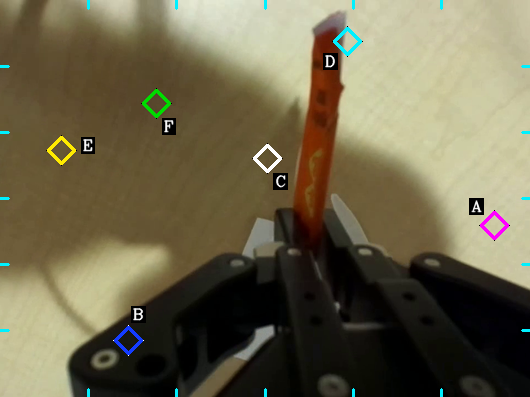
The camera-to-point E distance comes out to 8.9 inches.
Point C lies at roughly 9.4 inches from the camera.
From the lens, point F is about 8.7 inches away.
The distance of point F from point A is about 8.6 inches.
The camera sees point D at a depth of 8.7 inches.
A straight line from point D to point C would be 3.0 inches long.
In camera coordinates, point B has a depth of 3.4 inches.
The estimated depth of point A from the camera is 10.4 inches.
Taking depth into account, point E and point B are 6.8 inches apart.
